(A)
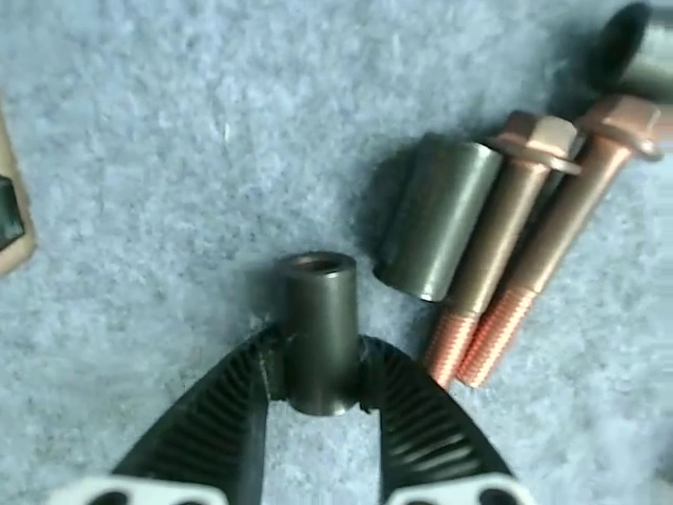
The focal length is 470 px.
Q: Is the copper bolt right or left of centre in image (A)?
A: Right
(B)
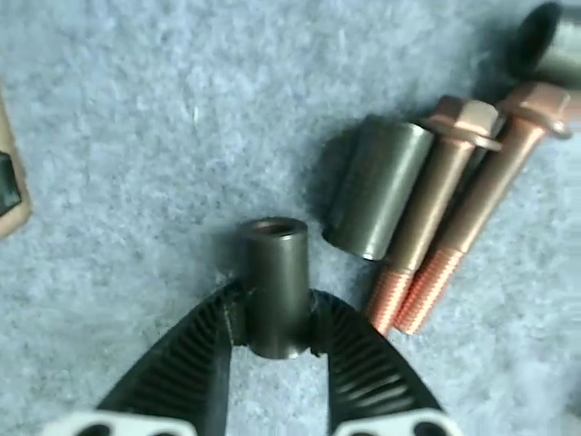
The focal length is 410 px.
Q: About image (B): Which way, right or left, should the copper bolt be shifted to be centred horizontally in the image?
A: Left
